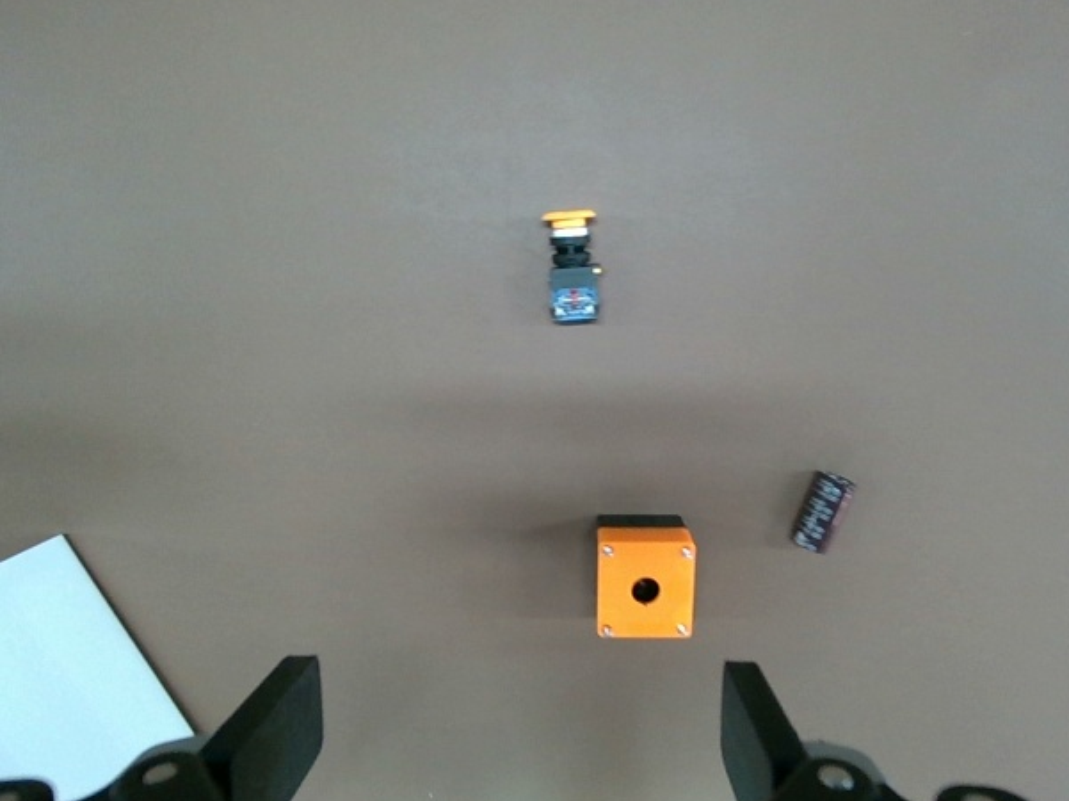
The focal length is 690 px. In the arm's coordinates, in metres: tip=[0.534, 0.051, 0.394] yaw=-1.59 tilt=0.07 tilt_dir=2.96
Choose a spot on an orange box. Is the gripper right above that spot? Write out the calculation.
Orange box: at (646, 550)
Spot straight below the gripper: (560, 411)
Error right in the picture ~ 0.064 m
Error up in the picture ~ -0.096 m
Picture right, in the arm's axes = (cos(yaw), sin(yaw)) = (cos(-1.59), sin(-1.59)) = (-0.019, -1.000)
Picture up, in the arm's axes = (-sin(yaw), cos(yaw)) = (1.000, -0.019)
Move = error right * picture right + error up * picture up = 0.064 * (-0.019, -1.000) + (-0.096) * (1.000, -0.019) = (-0.097, -0.062) m
Target = tip + move = (0.534, 0.051) + (-0.097, -0.062) = (0.437, -0.011) m
Distance to move = sqrt((-0.097)**2 + (-0.062)**2) = 0.115 m
Lined up (within 0.02 m)? 0.115 >= 0.02, so no
